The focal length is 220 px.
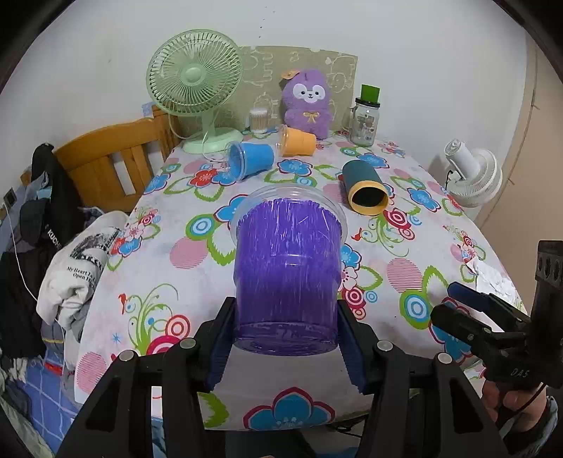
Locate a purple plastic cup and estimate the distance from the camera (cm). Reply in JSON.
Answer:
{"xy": [287, 271], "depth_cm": 9.5}

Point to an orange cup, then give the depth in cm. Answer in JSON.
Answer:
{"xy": [297, 140], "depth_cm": 43.5}

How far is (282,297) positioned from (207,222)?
25.7cm

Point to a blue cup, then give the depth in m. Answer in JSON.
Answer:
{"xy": [252, 160], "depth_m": 0.367}

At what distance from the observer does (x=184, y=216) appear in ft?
1.061

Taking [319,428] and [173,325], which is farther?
[173,325]

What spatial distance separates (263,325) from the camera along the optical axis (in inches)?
3.46

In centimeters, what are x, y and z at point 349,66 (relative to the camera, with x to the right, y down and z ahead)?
(20.8, -56.4, 48.0)

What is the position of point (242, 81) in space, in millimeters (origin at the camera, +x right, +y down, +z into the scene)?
(-123, -490, 501)

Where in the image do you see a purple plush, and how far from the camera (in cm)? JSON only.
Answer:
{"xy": [310, 101], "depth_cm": 49.6}

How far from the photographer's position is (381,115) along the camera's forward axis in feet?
2.004

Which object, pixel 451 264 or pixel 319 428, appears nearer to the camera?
pixel 319 428

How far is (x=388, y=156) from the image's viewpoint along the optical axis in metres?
0.525

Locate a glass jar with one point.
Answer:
(366, 119)

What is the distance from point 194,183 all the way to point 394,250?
38.0cm

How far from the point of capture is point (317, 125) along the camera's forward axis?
0.533m

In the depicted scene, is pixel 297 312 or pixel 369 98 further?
pixel 369 98

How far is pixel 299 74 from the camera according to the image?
478 mm

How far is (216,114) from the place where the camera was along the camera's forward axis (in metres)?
0.486

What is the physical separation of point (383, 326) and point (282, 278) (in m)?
0.175

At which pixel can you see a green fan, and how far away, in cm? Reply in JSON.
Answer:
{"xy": [195, 84], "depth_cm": 33.0}

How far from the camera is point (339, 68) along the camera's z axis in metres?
0.489

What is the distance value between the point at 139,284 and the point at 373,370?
277mm
